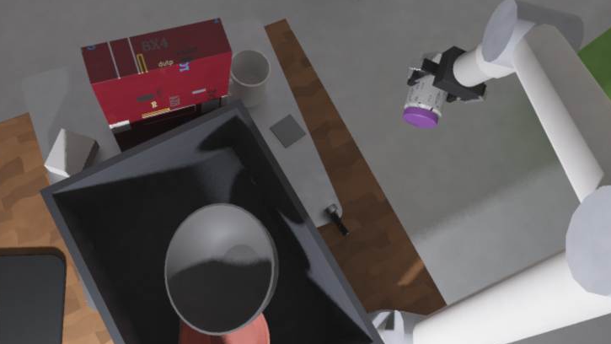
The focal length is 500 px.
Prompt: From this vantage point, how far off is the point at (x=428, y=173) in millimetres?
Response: About 1803 millimeters

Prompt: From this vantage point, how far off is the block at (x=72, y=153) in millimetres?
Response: About 792 millimeters

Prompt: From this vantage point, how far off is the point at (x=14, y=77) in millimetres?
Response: About 1610 millimeters

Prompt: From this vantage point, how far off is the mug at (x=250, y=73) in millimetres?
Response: About 933 millimeters

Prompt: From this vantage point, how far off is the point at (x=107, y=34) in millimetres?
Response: About 1718 millimeters

